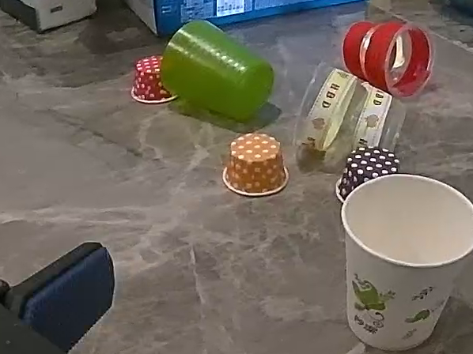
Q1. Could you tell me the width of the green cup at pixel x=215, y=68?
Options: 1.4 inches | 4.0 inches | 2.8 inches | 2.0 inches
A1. 2.8 inches

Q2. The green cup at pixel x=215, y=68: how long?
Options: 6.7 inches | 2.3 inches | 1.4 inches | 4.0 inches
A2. 4.0 inches

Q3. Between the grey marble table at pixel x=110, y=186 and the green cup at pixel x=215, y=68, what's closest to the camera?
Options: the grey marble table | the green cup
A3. the grey marble table

